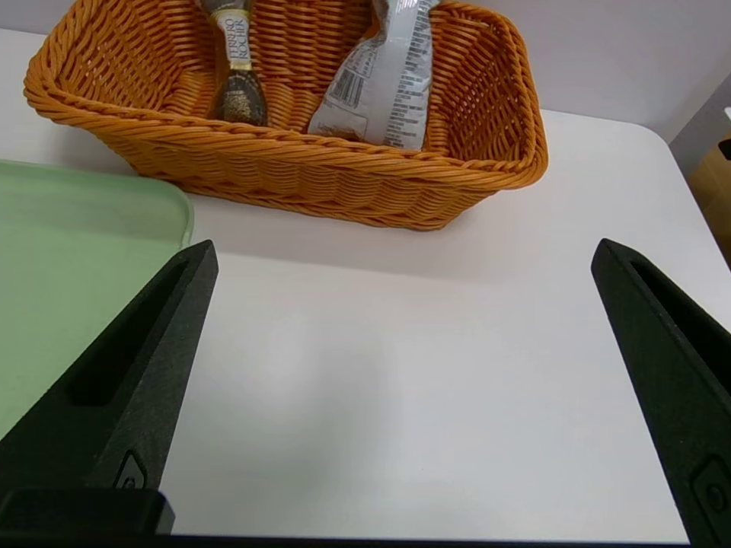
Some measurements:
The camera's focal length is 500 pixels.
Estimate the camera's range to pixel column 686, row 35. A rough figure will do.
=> About 43cm.
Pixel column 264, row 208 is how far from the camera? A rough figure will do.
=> About 35cm.
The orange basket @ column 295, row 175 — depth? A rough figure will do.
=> About 31cm.
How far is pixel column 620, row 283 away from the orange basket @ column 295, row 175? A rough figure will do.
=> About 23cm.
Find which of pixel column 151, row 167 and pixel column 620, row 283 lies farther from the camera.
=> Pixel column 151, row 167.
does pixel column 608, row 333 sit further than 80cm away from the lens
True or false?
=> False.
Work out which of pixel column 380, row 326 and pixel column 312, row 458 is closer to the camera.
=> Pixel column 312, row 458.
